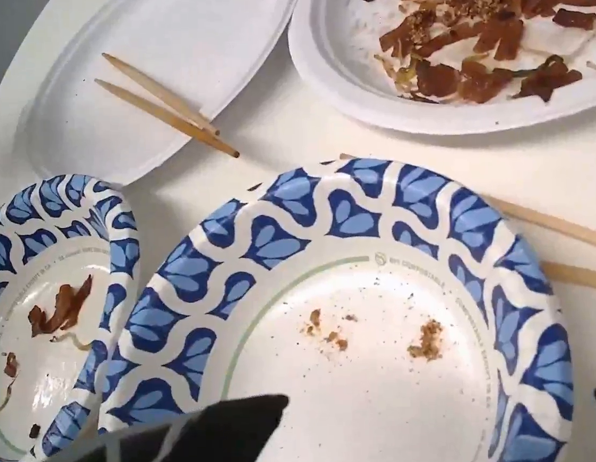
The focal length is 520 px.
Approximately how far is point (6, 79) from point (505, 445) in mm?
602

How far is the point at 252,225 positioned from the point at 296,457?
0.099m

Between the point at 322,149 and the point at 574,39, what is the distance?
143 mm

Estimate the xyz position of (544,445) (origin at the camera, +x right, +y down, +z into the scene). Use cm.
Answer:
(6.5, 5.8, 12.6)

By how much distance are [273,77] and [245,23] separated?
67 mm

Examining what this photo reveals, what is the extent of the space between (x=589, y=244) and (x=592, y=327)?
35 mm

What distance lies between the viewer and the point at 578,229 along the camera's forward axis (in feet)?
0.625

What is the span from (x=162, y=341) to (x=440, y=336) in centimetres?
11.6

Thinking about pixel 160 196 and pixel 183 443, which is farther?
pixel 160 196

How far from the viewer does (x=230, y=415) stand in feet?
0.333

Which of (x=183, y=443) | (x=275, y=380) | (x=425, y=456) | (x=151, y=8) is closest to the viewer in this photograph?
(x=183, y=443)

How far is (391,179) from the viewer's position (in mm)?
198

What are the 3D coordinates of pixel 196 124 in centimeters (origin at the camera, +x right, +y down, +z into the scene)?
(-5.7, -5.9, 30.6)

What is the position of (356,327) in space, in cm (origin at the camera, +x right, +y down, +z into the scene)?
(2.3, 4.1, 22.5)

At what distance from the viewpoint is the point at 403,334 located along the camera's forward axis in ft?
0.696

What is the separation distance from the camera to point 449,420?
185 mm

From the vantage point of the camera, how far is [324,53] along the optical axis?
297mm

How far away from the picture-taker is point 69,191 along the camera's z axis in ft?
1.016

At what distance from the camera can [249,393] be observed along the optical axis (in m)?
0.237

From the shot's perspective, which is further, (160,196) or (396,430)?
(160,196)

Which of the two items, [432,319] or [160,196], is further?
[160,196]

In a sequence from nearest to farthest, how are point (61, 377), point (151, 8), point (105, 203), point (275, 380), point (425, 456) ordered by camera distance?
point (425, 456)
point (275, 380)
point (105, 203)
point (61, 377)
point (151, 8)

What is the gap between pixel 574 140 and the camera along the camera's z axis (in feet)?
0.697
